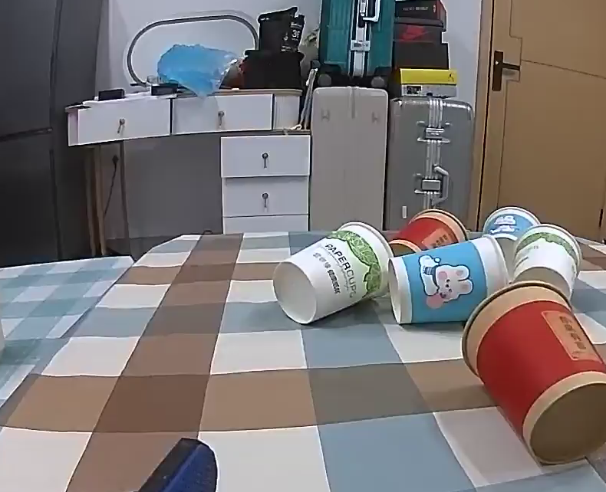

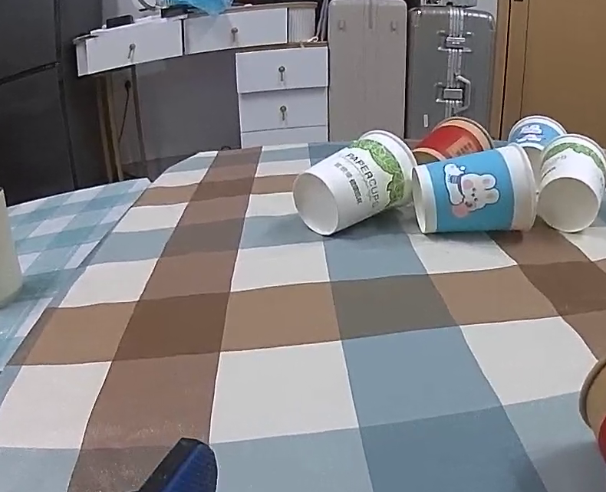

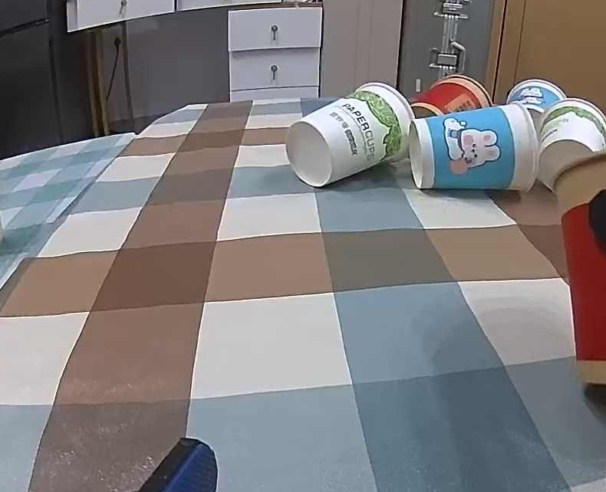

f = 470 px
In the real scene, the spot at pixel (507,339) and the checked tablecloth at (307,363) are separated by 0.09 meters, point to point.
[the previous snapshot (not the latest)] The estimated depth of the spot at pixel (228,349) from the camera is 0.25 meters.
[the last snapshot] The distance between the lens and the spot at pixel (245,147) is 0.46 meters.
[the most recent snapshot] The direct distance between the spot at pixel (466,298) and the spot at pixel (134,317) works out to 0.17 meters.
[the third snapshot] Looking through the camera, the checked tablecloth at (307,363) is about 0.19 meters away.
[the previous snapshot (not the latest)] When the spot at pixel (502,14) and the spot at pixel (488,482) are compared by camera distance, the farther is the spot at pixel (502,14).
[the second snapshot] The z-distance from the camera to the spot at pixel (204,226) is 0.42 meters.
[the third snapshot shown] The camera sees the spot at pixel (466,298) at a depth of 0.23 meters.
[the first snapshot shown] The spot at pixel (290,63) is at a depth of 1.81 meters.
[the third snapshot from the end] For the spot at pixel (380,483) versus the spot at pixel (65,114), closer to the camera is the spot at pixel (380,483).
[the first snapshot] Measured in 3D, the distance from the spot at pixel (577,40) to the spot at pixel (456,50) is 0.79 meters.
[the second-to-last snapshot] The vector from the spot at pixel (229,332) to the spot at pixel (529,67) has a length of 2.47 meters.
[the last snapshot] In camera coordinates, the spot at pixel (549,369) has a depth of 0.18 meters.
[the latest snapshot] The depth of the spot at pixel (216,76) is 2.08 meters.
